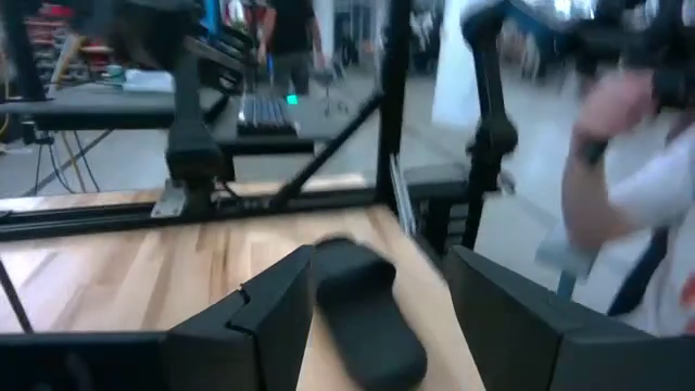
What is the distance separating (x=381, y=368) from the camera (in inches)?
14.07

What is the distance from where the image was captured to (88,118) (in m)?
0.841

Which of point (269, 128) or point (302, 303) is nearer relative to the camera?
point (302, 303)

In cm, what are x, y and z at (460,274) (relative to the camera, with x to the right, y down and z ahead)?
(3.0, 2.0, 9.4)

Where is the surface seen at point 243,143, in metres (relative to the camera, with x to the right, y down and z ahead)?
(-0.266, -0.135, 0.877)

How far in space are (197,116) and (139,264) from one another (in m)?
0.259

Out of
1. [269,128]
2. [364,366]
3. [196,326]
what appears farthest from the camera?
[269,128]

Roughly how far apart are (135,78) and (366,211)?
0.812 meters

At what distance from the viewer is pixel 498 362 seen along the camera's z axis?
76 millimetres

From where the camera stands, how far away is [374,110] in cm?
63.5

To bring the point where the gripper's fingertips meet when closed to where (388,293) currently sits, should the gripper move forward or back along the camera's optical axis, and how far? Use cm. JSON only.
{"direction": "forward", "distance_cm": 33.9}

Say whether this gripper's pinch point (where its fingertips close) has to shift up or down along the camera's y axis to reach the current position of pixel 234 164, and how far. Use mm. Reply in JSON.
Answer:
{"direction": "up", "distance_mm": 105}

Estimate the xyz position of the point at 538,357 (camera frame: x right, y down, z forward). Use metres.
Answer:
(0.034, 0.029, 0.063)

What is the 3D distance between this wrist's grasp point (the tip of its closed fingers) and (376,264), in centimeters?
34.5

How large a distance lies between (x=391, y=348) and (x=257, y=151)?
0.652 m

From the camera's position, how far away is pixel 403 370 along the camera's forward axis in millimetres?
355

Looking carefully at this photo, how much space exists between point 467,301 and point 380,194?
62.8 centimetres

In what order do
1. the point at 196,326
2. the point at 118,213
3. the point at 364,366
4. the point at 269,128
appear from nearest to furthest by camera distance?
the point at 196,326, the point at 364,366, the point at 118,213, the point at 269,128

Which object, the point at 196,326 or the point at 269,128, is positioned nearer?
the point at 196,326

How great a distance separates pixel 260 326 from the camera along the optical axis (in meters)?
0.060

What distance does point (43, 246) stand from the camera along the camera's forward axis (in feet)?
1.928

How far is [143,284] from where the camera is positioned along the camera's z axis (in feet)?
1.689

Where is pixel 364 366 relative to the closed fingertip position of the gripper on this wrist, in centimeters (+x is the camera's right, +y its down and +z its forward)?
(0.4, 15.5, 25.3)

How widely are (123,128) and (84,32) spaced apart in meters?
0.710

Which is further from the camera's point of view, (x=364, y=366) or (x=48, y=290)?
(x=48, y=290)

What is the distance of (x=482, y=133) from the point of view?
69.5 centimetres

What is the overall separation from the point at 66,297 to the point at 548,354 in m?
0.616
